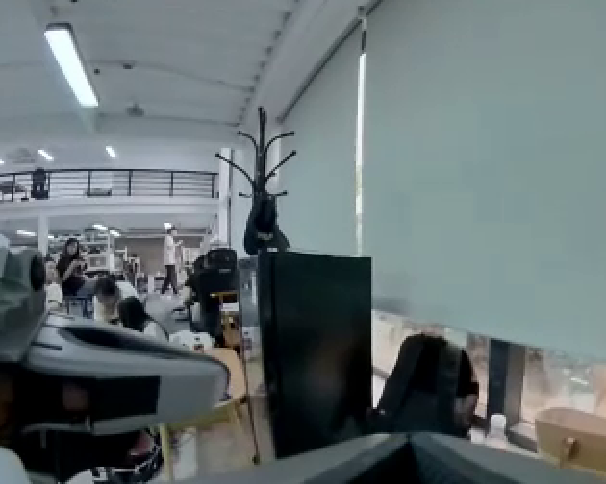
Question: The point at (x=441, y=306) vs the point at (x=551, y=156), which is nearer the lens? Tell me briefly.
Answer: Should be the point at (x=551, y=156).

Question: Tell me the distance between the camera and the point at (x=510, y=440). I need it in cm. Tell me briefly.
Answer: The depth is 64.0 centimetres.

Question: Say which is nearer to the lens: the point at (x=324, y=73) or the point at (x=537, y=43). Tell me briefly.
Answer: The point at (x=537, y=43) is closer.

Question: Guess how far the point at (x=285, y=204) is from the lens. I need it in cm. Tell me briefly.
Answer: 259.9 centimetres from the camera.

